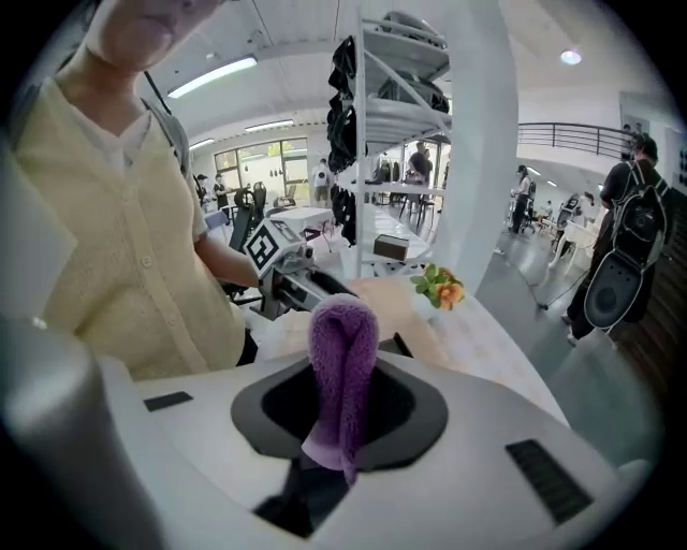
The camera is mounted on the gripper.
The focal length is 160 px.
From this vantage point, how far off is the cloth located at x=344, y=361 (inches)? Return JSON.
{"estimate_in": 3.2}
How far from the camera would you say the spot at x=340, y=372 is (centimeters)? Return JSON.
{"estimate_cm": 8.1}
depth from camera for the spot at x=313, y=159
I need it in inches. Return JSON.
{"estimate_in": 156.3}
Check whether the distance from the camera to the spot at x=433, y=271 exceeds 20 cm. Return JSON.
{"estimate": true}
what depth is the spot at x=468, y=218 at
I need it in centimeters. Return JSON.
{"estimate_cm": 60.0}
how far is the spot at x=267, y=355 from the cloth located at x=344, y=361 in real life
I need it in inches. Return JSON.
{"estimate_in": 11.9}
